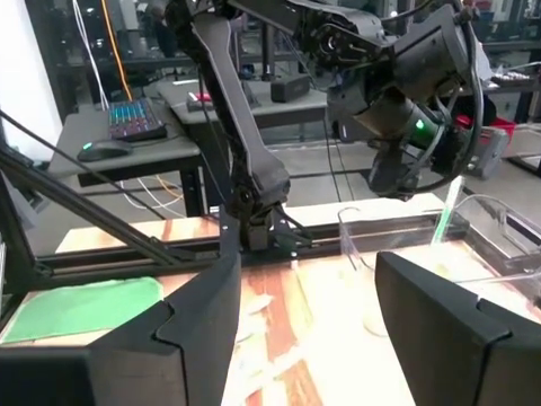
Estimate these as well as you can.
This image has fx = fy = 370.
1. Could you check if the spot at x=222, y=161 is closer to the camera than 2 meters?
A) Yes B) No
A) Yes
2. Where along the depth axis is the spot at x=44, y=34, counting from the camera?
A) 6.22 meters B) 3.01 meters
B) 3.01 meters
3. Give the depth of the spot at x=58, y=65 relative to the camera.
A) 5.76 meters B) 0.92 meters C) 1.69 meters D) 3.12 meters
D) 3.12 meters
